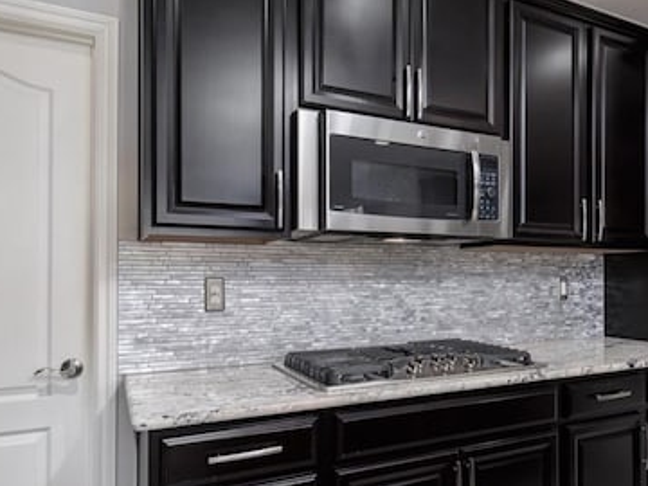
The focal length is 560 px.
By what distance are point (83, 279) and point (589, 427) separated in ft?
6.54

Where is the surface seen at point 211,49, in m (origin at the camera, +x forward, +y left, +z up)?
(1.82, 0.35, 0.61)

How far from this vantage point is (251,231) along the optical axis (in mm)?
1855

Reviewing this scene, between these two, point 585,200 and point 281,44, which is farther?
point 585,200

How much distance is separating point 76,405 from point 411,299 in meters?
1.40

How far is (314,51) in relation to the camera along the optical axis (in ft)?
6.33

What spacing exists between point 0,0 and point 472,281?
2.16 metres

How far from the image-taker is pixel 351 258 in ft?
7.91

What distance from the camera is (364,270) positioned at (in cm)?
243

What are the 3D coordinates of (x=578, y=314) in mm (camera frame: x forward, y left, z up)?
(2991, -1435, -400)

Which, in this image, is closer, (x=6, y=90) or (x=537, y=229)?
(x=6, y=90)

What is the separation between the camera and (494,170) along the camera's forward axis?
216 cm

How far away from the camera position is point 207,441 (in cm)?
154

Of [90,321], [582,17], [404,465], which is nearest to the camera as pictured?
[404,465]

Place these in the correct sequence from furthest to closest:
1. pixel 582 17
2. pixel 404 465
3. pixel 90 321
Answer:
pixel 582 17 > pixel 90 321 > pixel 404 465

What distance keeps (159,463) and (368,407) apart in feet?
2.02

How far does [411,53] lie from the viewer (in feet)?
6.75

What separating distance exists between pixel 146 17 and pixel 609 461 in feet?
7.69

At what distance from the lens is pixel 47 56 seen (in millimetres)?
2059

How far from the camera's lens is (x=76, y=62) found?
2096 mm

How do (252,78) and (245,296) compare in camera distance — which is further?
(245,296)

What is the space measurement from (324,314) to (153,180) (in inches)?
36.6

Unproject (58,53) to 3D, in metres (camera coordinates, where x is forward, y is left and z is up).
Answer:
(2.07, 0.92, 0.66)
